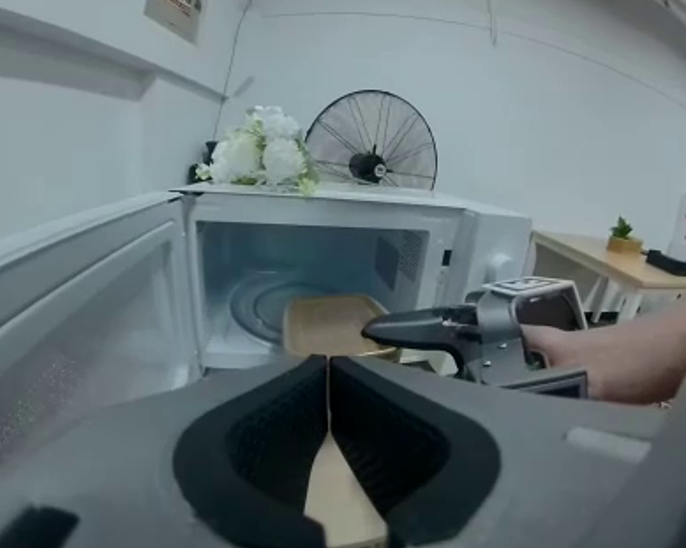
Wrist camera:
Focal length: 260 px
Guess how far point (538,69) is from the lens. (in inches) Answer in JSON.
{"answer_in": 52.0}
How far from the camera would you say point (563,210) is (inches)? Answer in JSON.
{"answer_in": 67.1}
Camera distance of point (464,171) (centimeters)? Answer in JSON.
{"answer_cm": 165.1}
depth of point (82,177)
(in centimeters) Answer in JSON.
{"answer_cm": 72.2}
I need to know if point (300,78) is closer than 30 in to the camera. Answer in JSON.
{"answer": false}
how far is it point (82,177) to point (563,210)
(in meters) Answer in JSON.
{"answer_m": 2.900}
